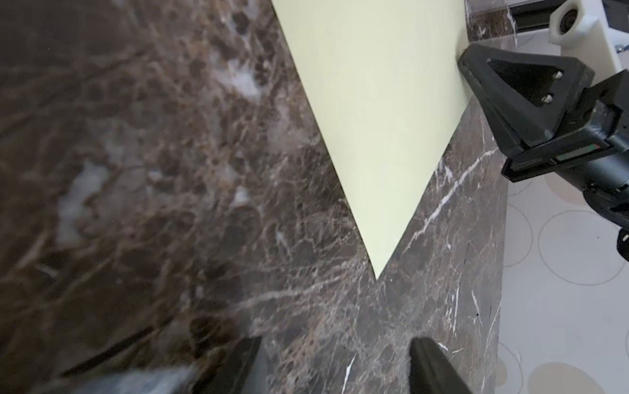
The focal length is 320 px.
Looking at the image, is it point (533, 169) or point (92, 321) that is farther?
point (533, 169)

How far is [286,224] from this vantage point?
0.110 m

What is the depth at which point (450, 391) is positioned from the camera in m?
0.073

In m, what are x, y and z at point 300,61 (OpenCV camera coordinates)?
(-0.004, -0.043, 0.106)

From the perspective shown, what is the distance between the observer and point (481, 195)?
32.5 cm

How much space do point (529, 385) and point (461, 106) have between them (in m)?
0.504

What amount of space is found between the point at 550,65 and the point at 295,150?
0.214 meters

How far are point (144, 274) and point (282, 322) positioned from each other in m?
0.052

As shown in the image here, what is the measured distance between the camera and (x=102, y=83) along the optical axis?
0.065m

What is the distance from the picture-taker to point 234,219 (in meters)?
0.093

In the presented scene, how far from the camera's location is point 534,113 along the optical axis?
19.9 cm

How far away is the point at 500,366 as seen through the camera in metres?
0.540

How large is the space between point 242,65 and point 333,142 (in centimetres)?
4.7

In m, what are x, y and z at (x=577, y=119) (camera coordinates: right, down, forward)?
(0.164, -0.045, 0.183)

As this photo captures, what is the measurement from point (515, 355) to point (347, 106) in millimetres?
582

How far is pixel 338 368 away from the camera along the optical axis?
0.143 meters

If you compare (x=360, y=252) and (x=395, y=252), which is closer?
(x=360, y=252)

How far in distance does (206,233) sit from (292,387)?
2.69 inches

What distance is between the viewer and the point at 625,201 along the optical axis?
209mm

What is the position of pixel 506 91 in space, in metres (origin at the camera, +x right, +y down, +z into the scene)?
(0.134, -0.069, 0.207)

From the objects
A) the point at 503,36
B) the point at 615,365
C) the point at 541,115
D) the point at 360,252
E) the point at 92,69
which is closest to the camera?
the point at 92,69

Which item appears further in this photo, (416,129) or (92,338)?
(416,129)

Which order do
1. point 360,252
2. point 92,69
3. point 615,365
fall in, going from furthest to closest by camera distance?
point 615,365, point 360,252, point 92,69
